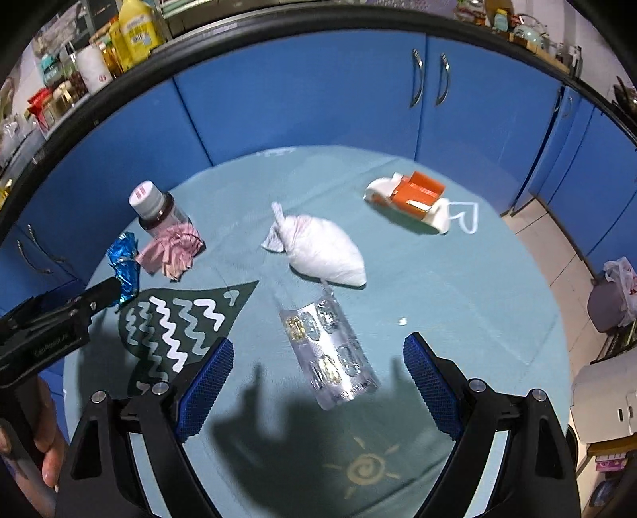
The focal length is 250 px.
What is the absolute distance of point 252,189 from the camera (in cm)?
25.2

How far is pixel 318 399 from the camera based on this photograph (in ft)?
0.470

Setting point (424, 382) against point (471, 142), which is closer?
point (424, 382)

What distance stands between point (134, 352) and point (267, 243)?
0.544 feet

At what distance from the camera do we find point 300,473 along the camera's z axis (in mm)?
118

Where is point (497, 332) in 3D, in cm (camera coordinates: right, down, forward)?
(13.7, 4.7, 14.5)

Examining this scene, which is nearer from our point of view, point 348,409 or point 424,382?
point 424,382

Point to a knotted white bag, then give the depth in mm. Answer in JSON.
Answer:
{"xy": [324, 251], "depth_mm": 172}

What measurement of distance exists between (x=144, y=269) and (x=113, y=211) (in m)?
0.176

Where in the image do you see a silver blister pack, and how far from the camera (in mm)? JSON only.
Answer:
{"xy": [333, 354], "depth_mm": 156}

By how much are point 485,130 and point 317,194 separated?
53.7cm

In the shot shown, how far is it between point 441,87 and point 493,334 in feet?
1.383

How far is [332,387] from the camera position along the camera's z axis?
145 mm

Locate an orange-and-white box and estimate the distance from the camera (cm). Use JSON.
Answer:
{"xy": [414, 197], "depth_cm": 18.0}

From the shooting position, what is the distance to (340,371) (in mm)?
149

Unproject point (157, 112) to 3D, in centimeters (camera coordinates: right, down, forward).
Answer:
(-19.6, -19.4, 20.4)

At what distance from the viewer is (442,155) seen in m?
0.460

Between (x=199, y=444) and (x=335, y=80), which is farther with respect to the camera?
(x=335, y=80)

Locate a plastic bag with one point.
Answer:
[630, 307]

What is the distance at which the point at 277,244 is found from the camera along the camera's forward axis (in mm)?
201

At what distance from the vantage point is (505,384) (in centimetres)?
12.5
